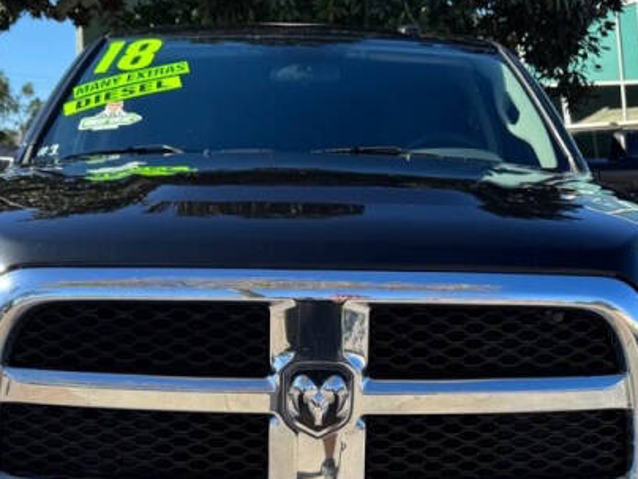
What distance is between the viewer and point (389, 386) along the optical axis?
1893mm

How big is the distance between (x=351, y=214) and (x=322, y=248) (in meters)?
0.18

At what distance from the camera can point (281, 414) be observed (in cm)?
187

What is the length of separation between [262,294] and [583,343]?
619mm

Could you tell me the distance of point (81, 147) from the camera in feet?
10.4

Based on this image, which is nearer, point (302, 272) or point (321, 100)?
point (302, 272)

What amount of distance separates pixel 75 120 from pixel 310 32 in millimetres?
922

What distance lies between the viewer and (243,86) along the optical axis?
134 inches

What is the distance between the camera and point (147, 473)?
1928 mm

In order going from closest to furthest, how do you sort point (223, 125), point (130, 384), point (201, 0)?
point (130, 384) < point (223, 125) < point (201, 0)

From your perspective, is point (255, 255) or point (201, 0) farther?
point (201, 0)

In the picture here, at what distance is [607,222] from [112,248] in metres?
1.00

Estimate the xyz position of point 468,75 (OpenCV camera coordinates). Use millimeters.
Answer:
(498, -542, 3635)

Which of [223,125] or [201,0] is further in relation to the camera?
[201,0]

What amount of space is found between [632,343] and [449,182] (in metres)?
0.69

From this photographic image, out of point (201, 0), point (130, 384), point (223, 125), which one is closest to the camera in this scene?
point (130, 384)

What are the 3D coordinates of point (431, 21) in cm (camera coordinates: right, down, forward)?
(100, -190, 965)

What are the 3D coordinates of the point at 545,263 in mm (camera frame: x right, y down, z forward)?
(419, 46, 1972)

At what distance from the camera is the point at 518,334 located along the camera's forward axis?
6.49ft

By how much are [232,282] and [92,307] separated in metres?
0.27

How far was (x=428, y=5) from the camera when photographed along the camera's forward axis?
9.48 m

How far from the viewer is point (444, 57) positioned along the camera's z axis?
370 cm

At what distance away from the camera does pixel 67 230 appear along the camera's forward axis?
1996 mm
